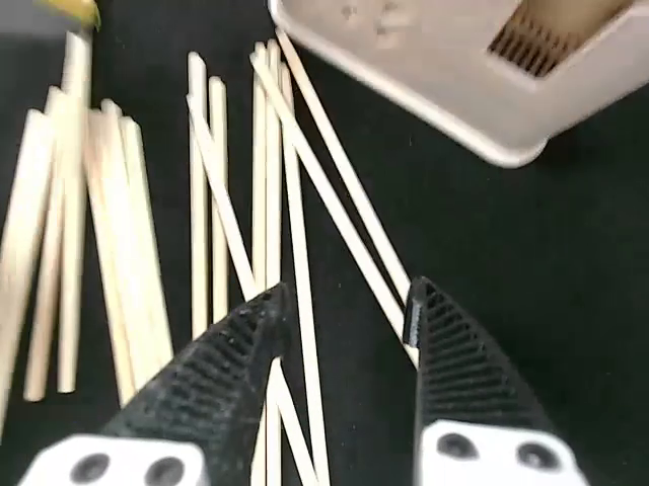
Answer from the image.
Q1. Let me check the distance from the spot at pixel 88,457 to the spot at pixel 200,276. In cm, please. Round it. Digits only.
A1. 12

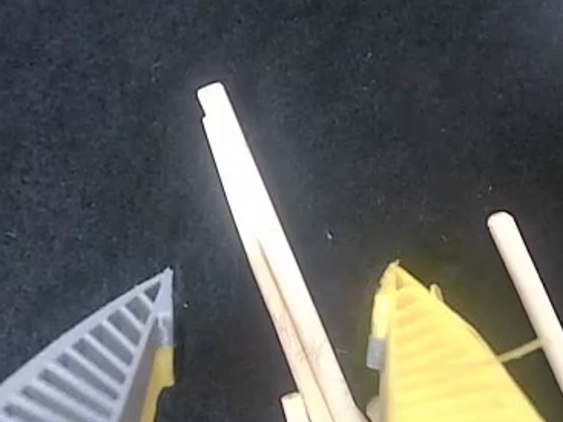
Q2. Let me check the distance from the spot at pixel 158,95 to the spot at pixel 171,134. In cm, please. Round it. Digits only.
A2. 1

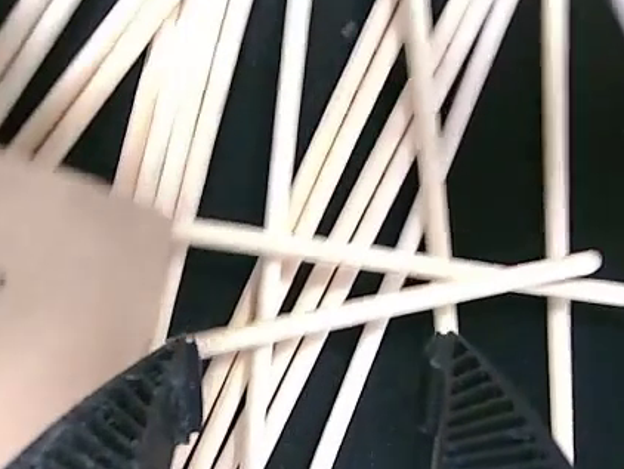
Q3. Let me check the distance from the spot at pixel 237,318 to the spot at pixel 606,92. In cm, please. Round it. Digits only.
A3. 13

